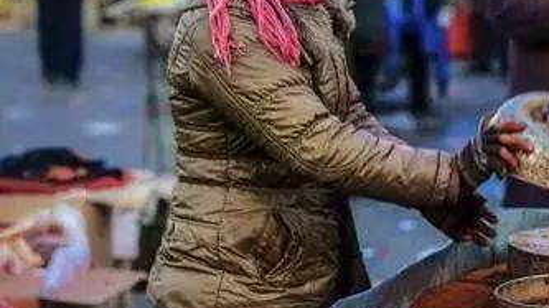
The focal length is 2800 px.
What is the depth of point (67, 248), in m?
10.62
